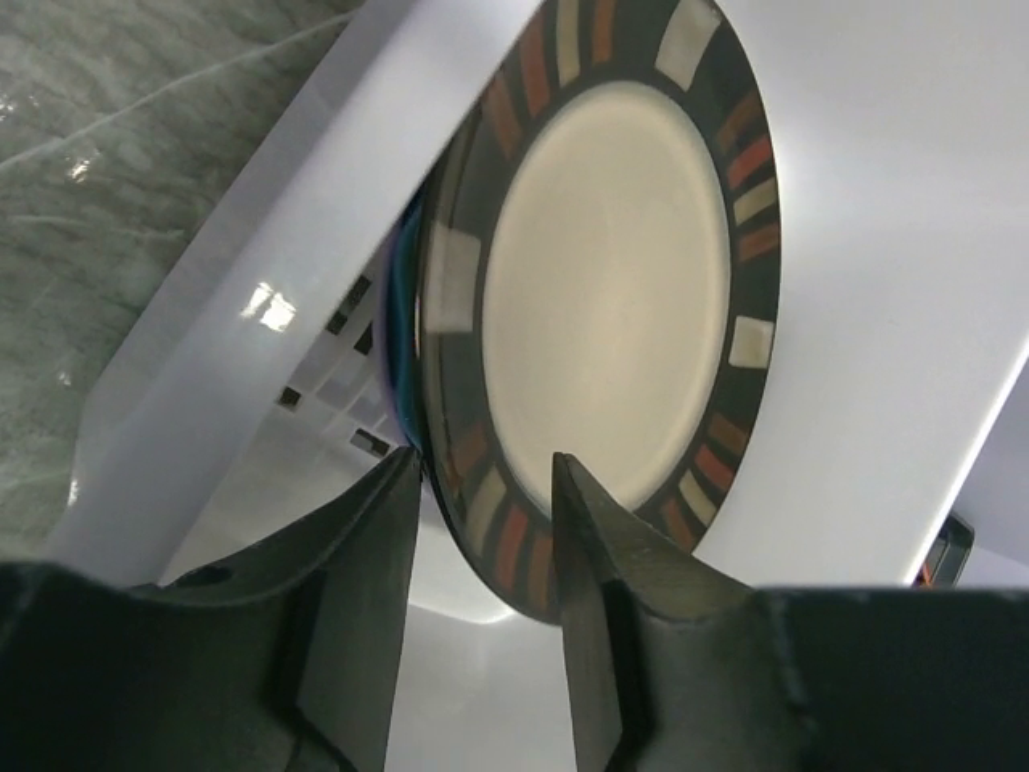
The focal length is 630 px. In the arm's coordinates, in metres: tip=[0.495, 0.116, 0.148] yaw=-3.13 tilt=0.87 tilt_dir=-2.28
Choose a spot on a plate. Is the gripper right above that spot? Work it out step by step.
Plate: at (598, 301)
Where the gripper would land: (444, 442)
Gap right in the picture ≈ 0.084 m
Gap up in the picture ≈ 0.028 m
Picture right, in the arm's axes = (cos(yaw), sin(yaw)) = (cos(-3.13), sin(-3.13)) = (-1.000, -0.012)
Picture up, in the arm's axes = (-sin(yaw), cos(yaw)) = (0.012, -1.000)
Move = gap right × picture right + gap up × picture up = 0.084 × (-1.000, -0.012) + 0.028 × (0.012, -1.000) = (-0.084, -0.029) m
Target = tip + move = (0.495, 0.116) + (-0.084, -0.029) = (0.411, 0.087) m
Length of the move = √((-0.084)² + (-0.029)²) = 0.089 m
Lined up (within 0.02 m)? 0.089 ≥ 0.02, so no
